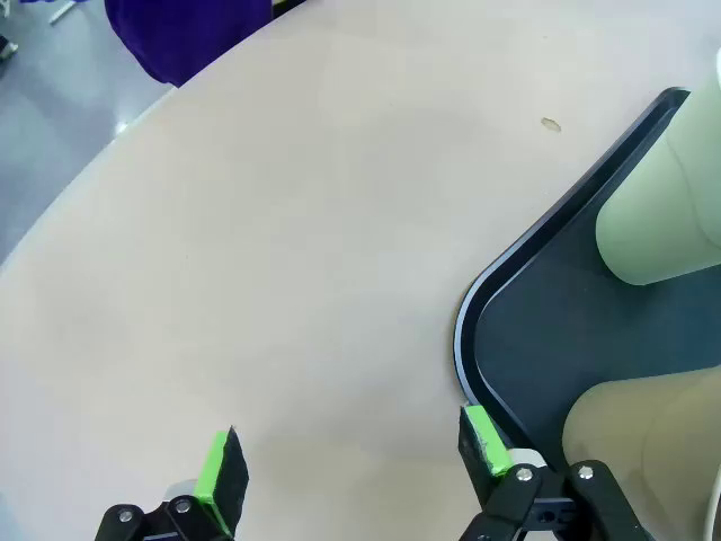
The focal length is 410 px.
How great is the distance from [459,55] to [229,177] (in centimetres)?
19.7

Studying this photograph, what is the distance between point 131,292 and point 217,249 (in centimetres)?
7.3

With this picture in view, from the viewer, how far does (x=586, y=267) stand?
9.03 inches

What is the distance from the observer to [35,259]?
10.79 inches

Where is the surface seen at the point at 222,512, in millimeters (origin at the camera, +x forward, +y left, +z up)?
(94, 36, -63)

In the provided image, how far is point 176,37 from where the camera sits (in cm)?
40.2

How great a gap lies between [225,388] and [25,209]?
5.937ft

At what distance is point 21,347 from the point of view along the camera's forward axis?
0.258 metres

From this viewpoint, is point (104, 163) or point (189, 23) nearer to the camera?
point (104, 163)

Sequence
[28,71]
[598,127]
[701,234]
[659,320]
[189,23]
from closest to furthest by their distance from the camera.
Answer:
1. [701,234]
2. [659,320]
3. [598,127]
4. [189,23]
5. [28,71]

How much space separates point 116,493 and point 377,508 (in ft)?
0.599

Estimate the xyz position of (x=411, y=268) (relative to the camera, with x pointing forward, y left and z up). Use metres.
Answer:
(0.244, -0.035, 0.006)

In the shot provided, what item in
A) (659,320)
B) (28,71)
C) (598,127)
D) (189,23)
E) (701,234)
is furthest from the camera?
(28,71)

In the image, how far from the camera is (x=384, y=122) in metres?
0.268

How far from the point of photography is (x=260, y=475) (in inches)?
8.81

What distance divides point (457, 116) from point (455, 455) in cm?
22.2

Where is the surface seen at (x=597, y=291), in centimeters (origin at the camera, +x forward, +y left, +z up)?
(22.6, -15.3, -0.8)

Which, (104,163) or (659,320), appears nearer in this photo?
(659,320)

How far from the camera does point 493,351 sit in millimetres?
225

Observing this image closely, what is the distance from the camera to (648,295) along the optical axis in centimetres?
22.1

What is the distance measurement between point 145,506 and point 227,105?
0.978 ft

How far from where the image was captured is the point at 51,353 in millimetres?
254

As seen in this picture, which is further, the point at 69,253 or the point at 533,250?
the point at 69,253
